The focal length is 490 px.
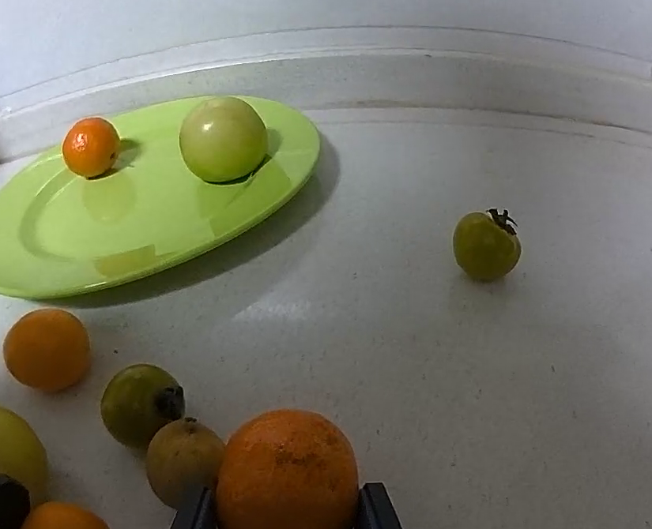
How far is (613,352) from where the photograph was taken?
0.555 ft

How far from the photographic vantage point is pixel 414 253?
0.717 ft

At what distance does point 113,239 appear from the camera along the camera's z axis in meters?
0.239

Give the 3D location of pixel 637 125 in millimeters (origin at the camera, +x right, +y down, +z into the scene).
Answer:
(259, -130, 338)

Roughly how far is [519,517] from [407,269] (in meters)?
0.115

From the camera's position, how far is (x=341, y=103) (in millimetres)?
359

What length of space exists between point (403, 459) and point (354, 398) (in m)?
0.028

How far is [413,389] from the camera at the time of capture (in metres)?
0.162

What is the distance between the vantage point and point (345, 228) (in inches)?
9.30

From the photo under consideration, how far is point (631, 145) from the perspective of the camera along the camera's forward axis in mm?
318

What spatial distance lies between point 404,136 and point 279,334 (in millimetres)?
185

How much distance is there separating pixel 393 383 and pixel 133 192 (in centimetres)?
19.9

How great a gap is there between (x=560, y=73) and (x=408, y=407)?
0.304 m

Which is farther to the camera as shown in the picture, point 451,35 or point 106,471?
point 451,35

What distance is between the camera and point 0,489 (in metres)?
0.097

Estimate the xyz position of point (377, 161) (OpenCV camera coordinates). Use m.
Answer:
(0.031, -0.063, 0.289)

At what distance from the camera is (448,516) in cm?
12.5

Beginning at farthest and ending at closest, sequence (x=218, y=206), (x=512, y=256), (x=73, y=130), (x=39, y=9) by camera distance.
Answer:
1. (x=39, y=9)
2. (x=73, y=130)
3. (x=218, y=206)
4. (x=512, y=256)

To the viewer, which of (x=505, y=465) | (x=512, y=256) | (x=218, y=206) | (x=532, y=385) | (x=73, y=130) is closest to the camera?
(x=505, y=465)

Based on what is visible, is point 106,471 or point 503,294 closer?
point 106,471

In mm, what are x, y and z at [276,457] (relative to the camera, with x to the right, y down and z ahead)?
(-11, 42, 100)

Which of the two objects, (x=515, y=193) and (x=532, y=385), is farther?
(x=515, y=193)

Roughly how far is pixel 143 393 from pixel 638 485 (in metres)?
0.165
